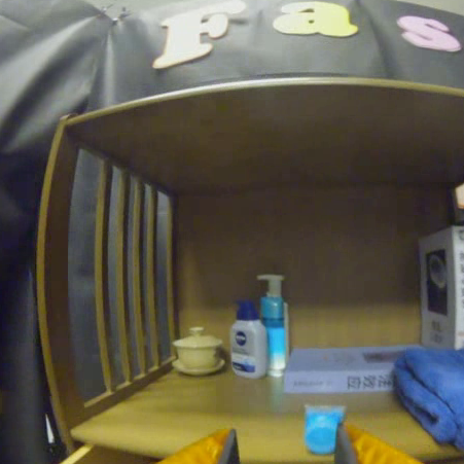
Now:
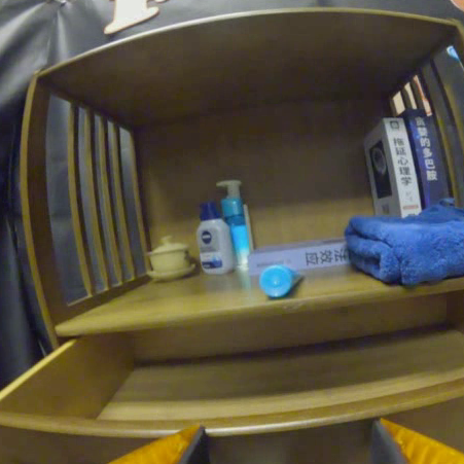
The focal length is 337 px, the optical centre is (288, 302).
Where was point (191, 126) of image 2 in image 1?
[237, 200]
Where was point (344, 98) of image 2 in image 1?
[405, 186]
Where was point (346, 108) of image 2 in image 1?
[404, 197]
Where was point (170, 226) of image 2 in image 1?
[202, 311]
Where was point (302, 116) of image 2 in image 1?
[358, 203]
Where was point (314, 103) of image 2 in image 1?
[372, 189]
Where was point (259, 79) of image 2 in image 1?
[320, 161]
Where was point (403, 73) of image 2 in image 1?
out of view
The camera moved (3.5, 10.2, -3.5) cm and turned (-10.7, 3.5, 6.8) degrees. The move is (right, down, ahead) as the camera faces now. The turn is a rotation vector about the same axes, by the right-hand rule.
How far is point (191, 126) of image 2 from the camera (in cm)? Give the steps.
Same point in image 1: (237, 200)
Lens distortion: too large to triangulate
Depth ≈ 58.7 cm
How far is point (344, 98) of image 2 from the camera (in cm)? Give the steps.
Same point in image 1: (405, 186)
Lens distortion: too large to triangulate
Depth ≈ 55.9 cm
